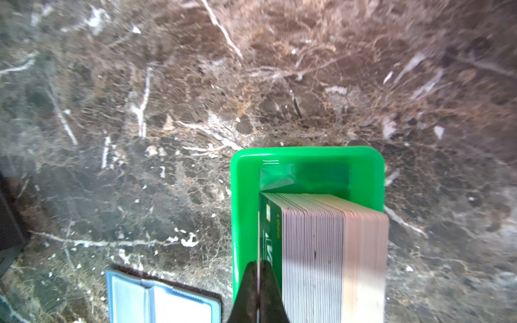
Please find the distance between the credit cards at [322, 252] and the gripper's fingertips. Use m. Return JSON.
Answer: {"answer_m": 0.042}
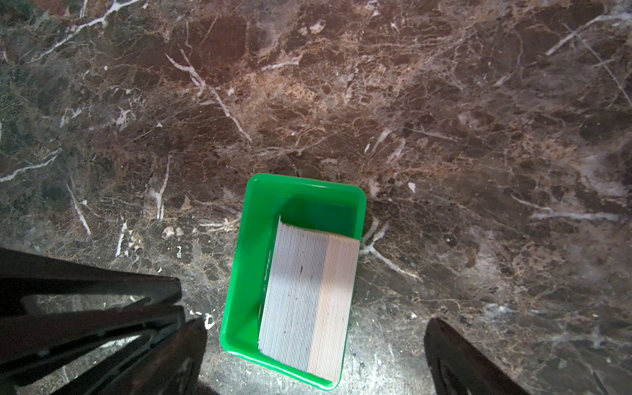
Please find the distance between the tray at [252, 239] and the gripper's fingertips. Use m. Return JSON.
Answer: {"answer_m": 0.105}
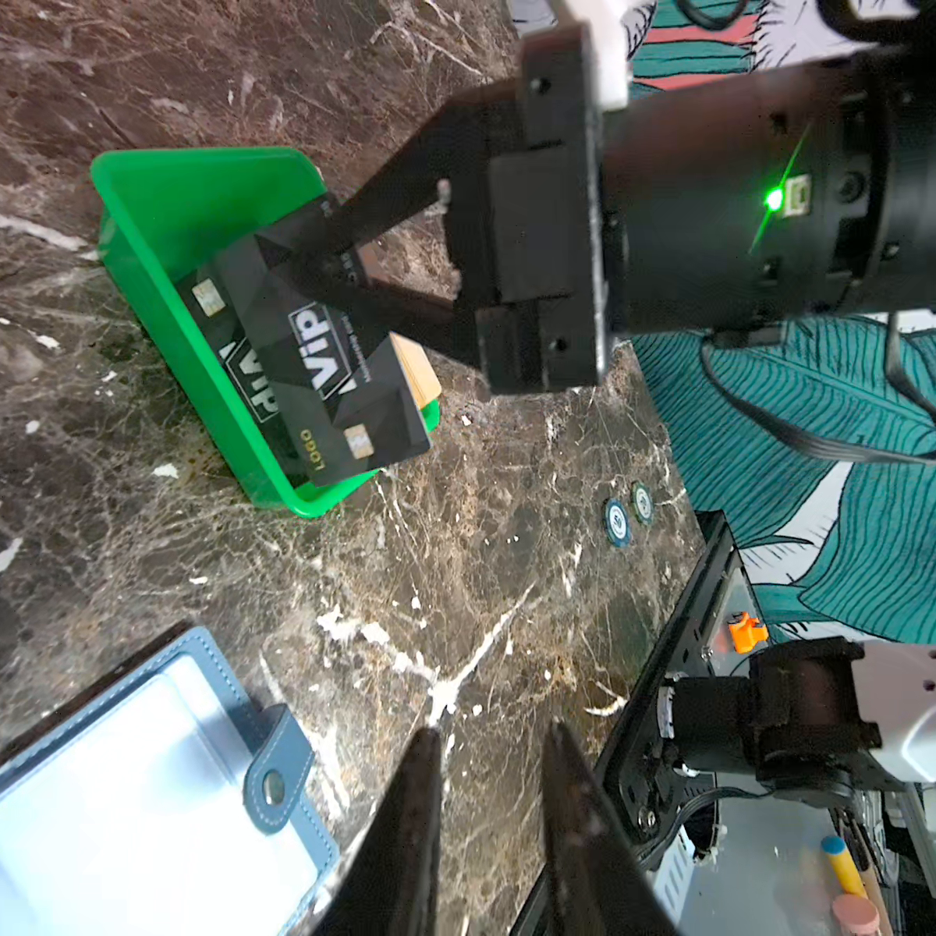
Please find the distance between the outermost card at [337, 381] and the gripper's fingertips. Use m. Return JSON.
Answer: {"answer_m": 0.132}
